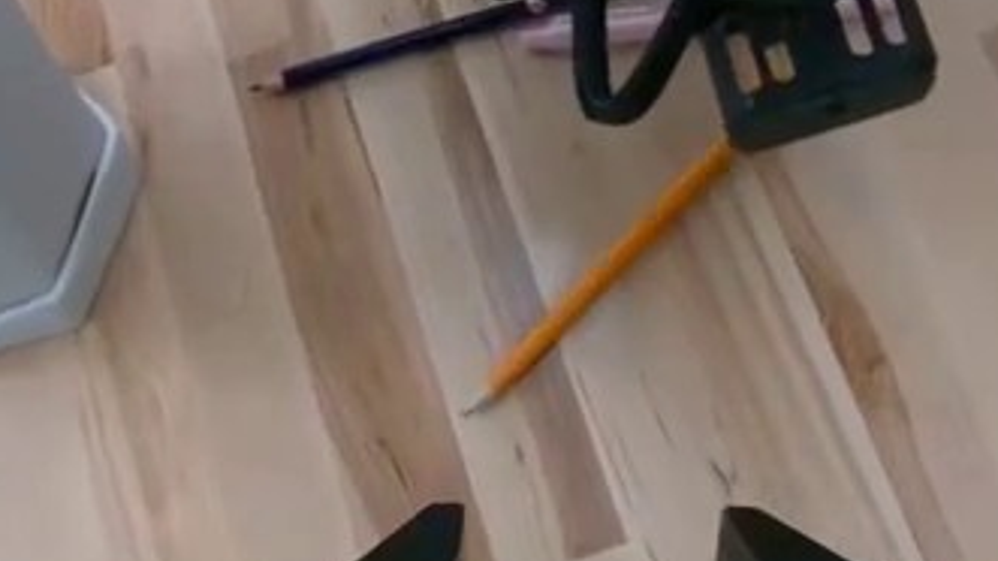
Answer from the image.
**To push the yellow pencil at (710,167) away from the dark pencil at (327,70), which side of the yellow pencil at (710,167) does my hand go on, left or right, from the camera's view?
A. right
B. left**
B

**Which direction should a lid resting on the yellow pencil at (710,167) be shifted in the image to cover the dark pencil at (327,70) instead, left or right?
A. left
B. right**
A

